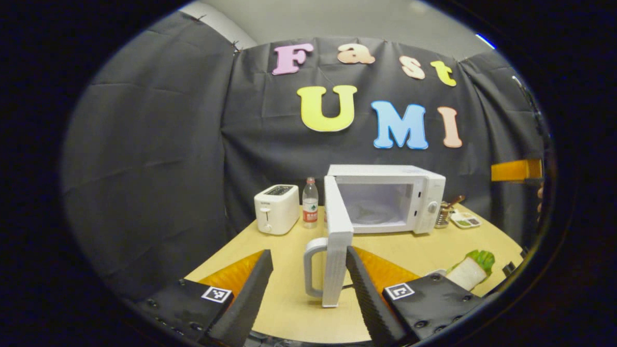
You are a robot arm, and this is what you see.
How far from pixel [290, 124] is pixel [310, 61] (meters)? Roughly is fine.
0.55 m.
How far from the camera would you say pixel [286, 241] is (meters)? Roughly is fine.
0.57 m.
depth from camera for pixel [247, 115]
(in meters) Roughly is fine.
0.91 m.
Which is further off, pixel [426, 215] or pixel [352, 60]?
Pixel [352, 60].
depth of pixel [290, 124]
(in meters) Roughly is fine.
0.89 m.
